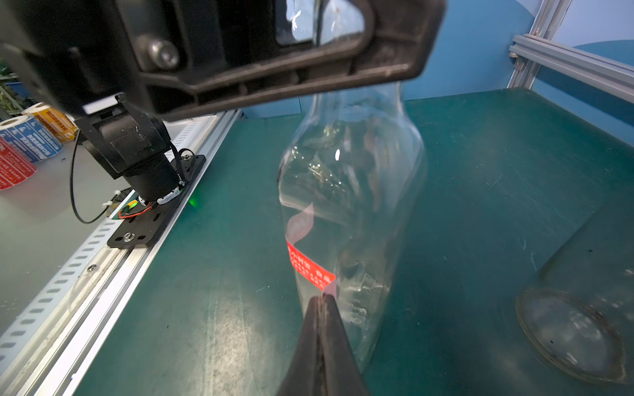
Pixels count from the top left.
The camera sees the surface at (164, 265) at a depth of 0.298 meters.
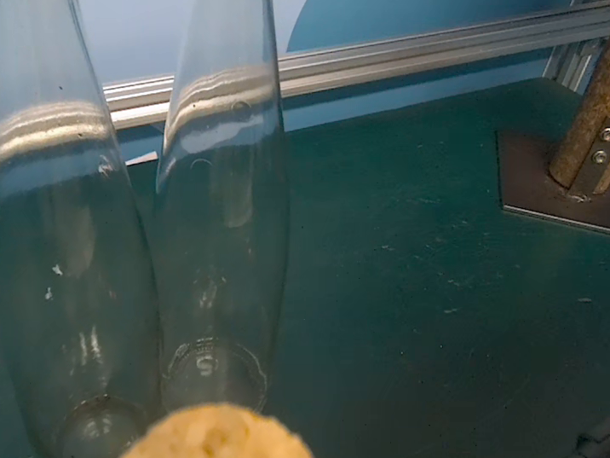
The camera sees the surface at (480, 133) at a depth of 0.661 meters.
